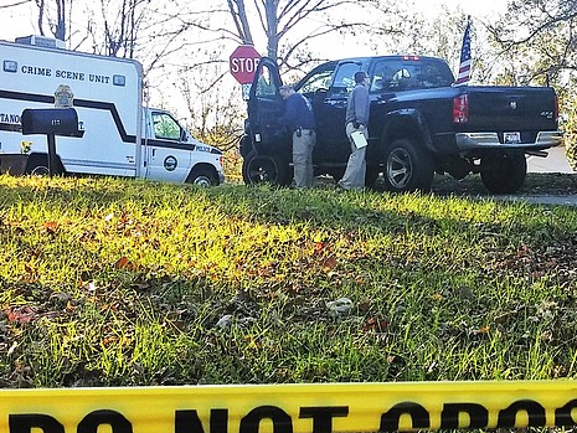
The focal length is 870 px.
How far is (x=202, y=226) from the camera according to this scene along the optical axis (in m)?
6.39

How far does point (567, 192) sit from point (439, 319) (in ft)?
31.1

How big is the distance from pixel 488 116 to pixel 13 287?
25.7 ft

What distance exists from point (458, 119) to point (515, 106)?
852 millimetres

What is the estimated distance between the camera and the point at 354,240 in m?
6.15

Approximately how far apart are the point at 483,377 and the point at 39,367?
67.2 inches

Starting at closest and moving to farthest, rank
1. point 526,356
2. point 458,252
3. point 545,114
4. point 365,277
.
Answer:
point 526,356 → point 365,277 → point 458,252 → point 545,114

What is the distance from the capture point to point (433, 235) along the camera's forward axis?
6432mm

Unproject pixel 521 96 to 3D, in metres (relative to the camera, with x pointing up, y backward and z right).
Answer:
(1.55, -11.16, 3.00)

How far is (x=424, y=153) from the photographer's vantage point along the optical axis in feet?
37.4

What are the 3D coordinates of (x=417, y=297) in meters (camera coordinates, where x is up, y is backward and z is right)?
(-0.41, -4.47, 0.66)

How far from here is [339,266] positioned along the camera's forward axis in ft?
17.1

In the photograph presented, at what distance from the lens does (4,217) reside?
6304mm

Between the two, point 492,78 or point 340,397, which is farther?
point 492,78

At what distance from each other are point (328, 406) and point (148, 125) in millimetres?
16441

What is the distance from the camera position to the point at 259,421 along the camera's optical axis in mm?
1948

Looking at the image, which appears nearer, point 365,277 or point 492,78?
point 365,277

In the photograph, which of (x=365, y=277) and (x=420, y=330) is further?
(x=365, y=277)

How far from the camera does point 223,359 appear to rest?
349 centimetres

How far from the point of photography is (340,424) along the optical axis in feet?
6.51

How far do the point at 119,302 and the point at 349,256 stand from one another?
6.05 feet

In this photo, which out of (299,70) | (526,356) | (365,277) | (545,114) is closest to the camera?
(526,356)

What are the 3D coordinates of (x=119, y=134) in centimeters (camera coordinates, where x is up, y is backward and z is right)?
(163, -1725, -335)
